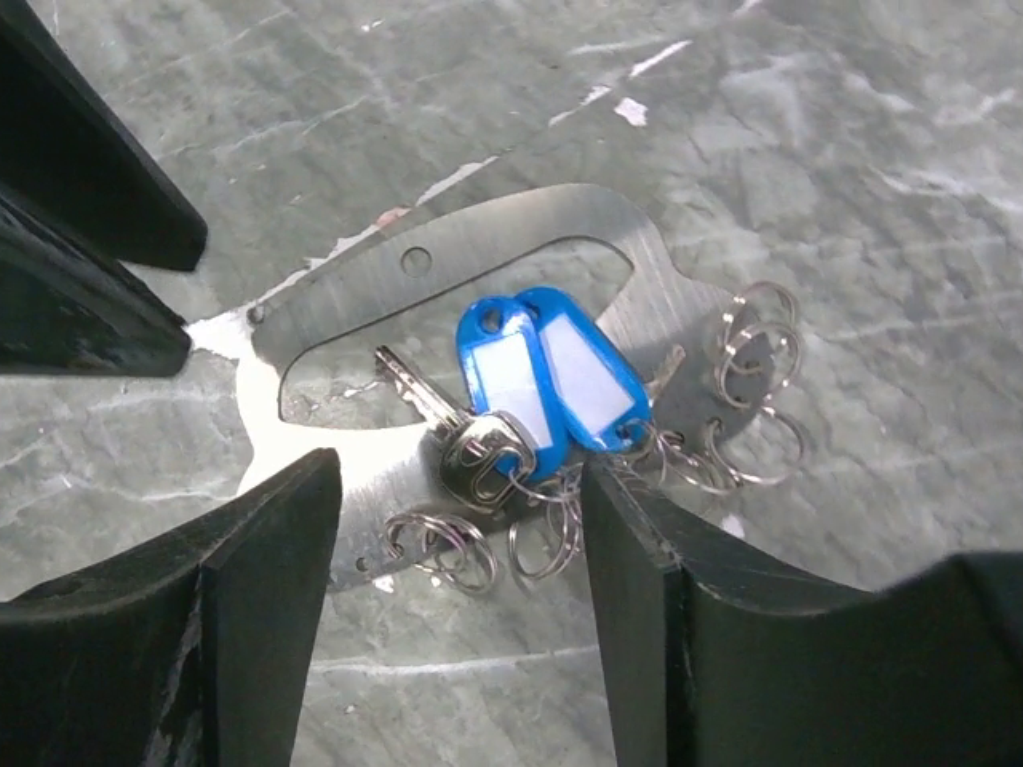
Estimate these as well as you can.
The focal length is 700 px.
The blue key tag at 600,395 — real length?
about 1.8 inches
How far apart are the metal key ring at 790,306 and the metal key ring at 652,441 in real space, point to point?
about 1.9 inches
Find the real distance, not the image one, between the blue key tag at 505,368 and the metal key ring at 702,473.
about 2.3 inches
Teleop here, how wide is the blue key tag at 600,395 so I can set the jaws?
about 0.7 inches
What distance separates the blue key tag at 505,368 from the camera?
about 7.1 inches
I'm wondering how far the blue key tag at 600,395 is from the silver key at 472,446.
about 1.4 inches
